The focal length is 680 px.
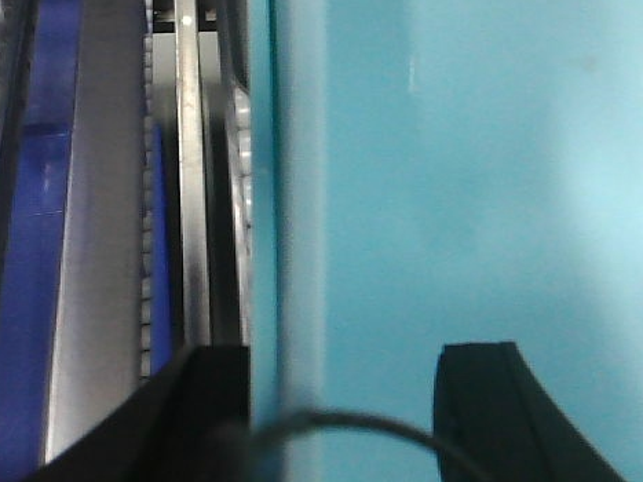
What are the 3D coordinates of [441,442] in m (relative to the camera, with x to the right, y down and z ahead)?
(0.017, 0.028, 0.096)

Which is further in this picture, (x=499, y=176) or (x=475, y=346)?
(x=499, y=176)

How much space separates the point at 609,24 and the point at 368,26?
6.9 centimetres

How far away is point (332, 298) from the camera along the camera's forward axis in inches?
7.65

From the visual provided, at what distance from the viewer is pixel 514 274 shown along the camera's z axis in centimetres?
18.8

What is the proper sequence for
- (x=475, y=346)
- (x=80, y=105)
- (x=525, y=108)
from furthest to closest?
(x=80, y=105) > (x=525, y=108) > (x=475, y=346)

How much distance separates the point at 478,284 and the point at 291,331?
8.9cm

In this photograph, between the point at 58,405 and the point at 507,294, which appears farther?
the point at 58,405

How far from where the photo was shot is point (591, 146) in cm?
18.7

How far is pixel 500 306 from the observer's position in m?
0.183

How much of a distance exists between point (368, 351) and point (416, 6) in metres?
0.099

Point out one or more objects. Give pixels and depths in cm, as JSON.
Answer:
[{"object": "pale light-blue bin", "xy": [539, 121], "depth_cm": 18.7}]

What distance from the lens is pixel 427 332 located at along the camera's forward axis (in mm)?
192

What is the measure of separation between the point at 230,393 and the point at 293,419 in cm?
3.8

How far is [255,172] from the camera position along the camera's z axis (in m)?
0.135

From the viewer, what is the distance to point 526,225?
0.189 meters

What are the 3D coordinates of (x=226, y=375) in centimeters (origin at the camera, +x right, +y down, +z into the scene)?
(-1.3, 1.9, 9.8)

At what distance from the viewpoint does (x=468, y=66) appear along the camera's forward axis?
0.614 feet
